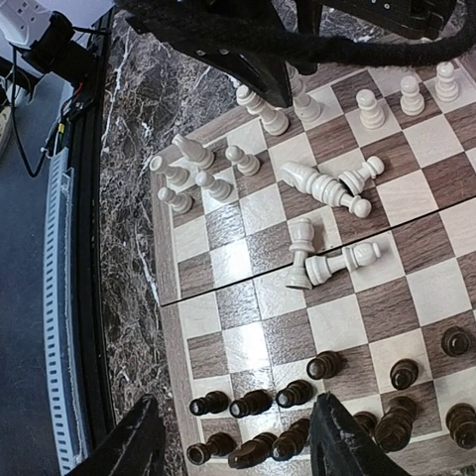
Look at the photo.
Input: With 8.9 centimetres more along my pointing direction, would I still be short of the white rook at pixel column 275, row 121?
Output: yep
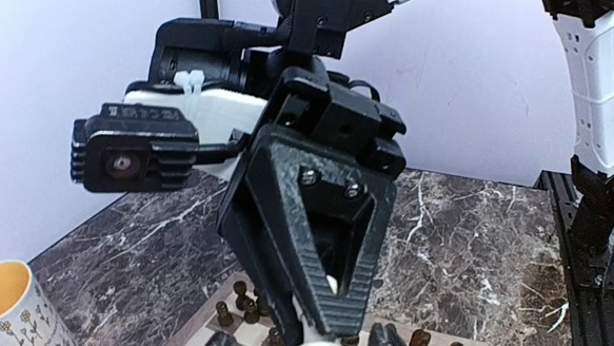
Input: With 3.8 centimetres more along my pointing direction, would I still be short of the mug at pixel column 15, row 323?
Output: yep
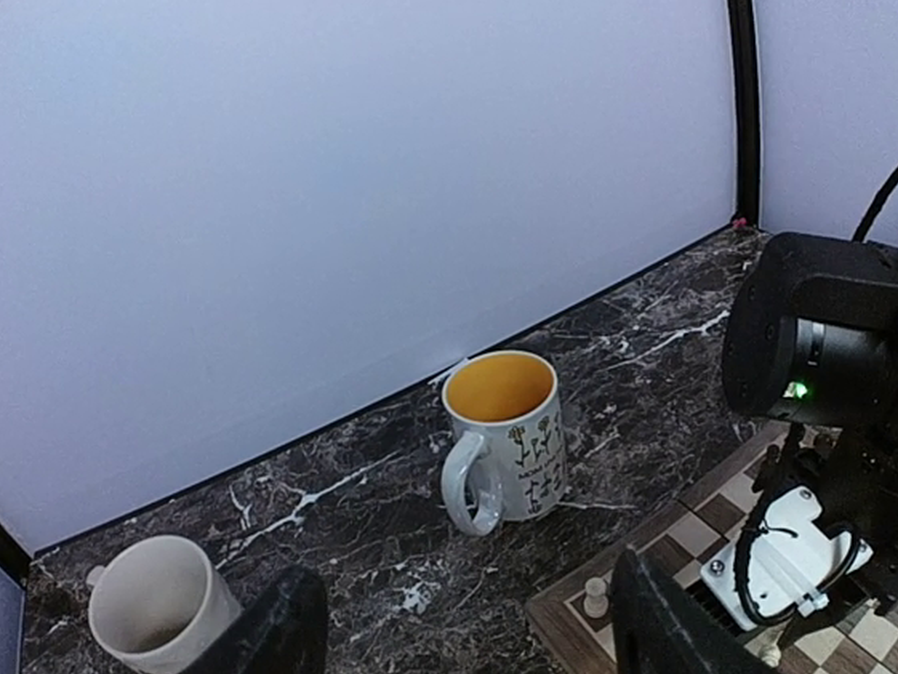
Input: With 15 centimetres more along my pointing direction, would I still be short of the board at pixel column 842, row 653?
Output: nope
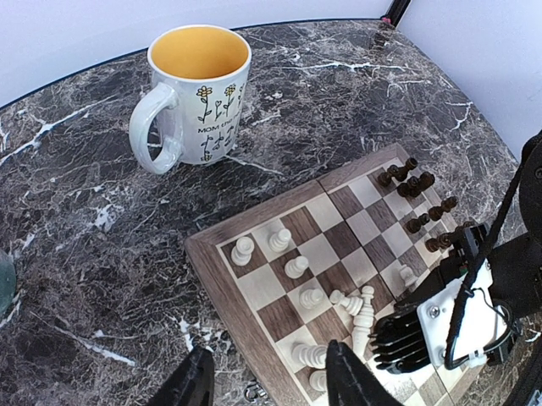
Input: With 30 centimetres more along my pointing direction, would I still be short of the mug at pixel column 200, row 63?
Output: nope
